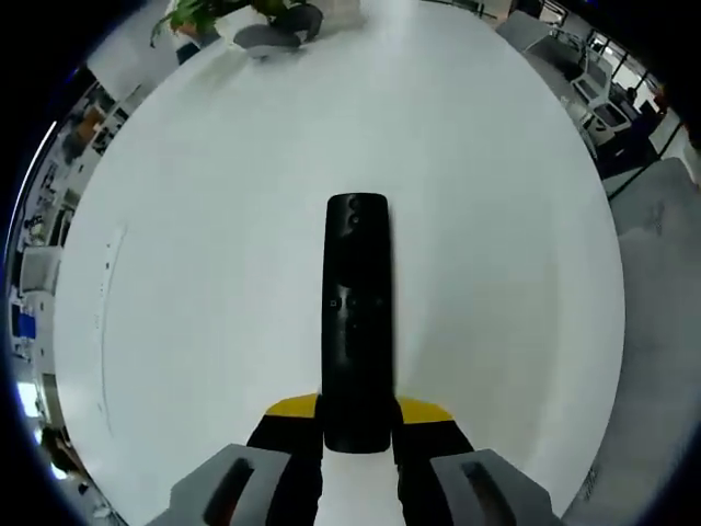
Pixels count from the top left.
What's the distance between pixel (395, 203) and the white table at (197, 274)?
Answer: 6.2 inches
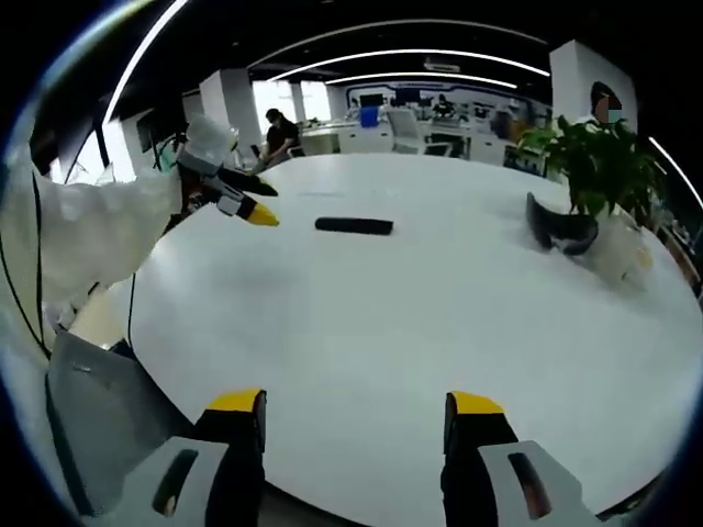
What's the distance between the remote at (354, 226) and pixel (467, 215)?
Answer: 9.6 inches
